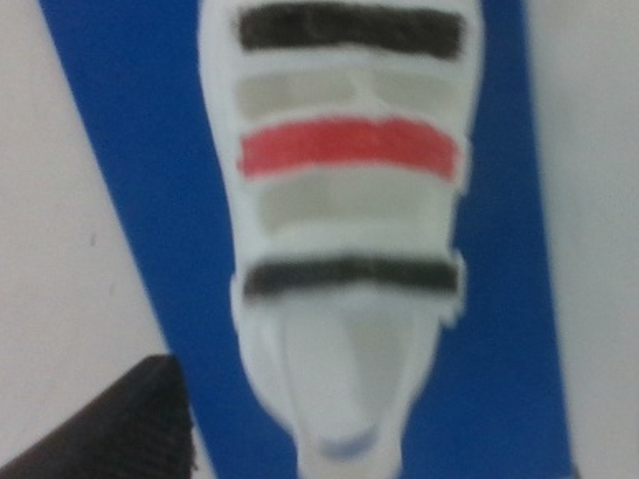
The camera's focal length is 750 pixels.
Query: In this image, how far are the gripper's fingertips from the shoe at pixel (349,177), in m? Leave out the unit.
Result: 0.037
